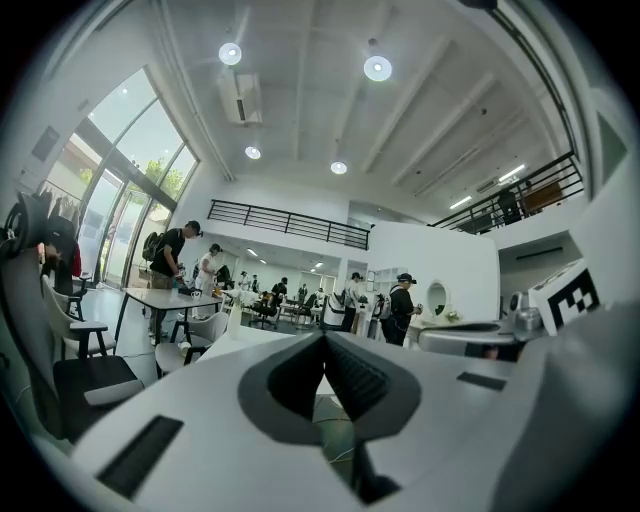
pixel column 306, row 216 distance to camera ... 203.0 inches
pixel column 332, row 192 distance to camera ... 220.5 inches
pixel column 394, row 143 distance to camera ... 159.6 inches
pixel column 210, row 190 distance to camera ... 179.1 inches
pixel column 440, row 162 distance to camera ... 162.0 inches
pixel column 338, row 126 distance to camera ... 145.9 inches
